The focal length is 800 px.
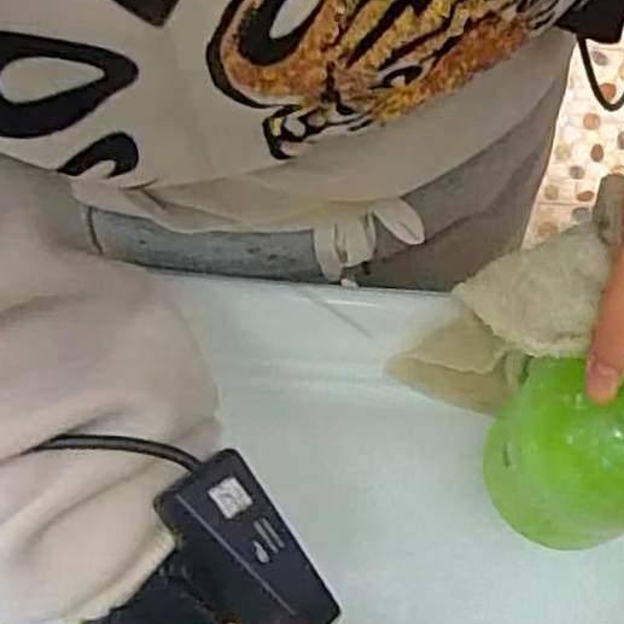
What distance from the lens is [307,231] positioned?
433 millimetres

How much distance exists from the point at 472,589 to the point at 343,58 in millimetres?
404

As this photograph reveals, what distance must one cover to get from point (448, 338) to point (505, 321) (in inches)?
3.27

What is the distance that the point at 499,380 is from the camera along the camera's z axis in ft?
1.36

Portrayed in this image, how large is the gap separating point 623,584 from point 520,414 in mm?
218

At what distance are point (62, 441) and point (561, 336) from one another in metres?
0.18

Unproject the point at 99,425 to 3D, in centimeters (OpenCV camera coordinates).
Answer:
(-6.8, 3.9, 27.6)

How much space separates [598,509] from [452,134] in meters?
0.18

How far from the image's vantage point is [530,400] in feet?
1.09

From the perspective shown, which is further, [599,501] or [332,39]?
[599,501]

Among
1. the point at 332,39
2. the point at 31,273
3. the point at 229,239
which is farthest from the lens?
the point at 229,239

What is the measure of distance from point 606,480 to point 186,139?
0.19m

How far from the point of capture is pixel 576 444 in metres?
0.30

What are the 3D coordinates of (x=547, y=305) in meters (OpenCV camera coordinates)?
(0.095, -0.002, 0.313)

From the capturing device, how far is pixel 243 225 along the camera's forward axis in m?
0.40

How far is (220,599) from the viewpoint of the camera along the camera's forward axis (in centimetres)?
28.3

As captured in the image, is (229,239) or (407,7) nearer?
(407,7)

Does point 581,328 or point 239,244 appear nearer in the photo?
point 581,328

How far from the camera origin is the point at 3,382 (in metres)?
0.27

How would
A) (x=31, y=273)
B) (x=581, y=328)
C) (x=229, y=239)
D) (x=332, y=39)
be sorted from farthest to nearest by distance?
(x=229, y=239), (x=581, y=328), (x=31, y=273), (x=332, y=39)

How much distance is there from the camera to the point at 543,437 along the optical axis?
0.31m

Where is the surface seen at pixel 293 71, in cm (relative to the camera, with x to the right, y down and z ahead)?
(-0.3, -6.4, 23.8)

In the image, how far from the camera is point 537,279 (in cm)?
31.9
